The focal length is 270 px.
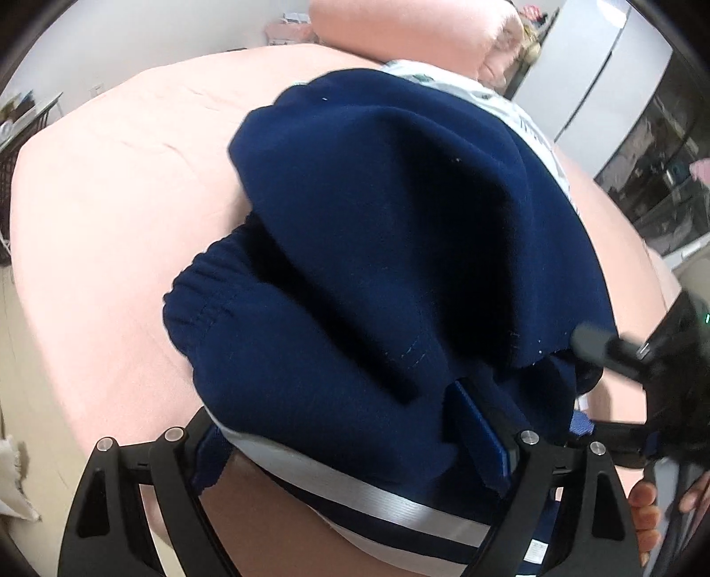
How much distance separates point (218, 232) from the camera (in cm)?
13.2

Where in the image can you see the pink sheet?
(132,199)

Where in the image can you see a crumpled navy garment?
(377,244)

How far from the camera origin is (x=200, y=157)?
0.163 m

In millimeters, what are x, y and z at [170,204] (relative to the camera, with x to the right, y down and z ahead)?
(-114, -61, 135)

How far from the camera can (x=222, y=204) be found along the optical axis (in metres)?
0.143

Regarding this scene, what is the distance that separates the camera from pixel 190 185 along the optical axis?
0.146 meters

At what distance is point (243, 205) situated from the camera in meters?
0.146

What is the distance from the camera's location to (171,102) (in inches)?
7.92

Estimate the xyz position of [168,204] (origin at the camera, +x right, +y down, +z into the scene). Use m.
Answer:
(-0.115, -0.061, 0.135)

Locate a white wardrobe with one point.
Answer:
[598, 80]

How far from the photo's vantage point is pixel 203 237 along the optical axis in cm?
12.9

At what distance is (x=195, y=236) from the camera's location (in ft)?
0.419

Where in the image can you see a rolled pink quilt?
(399, 31)
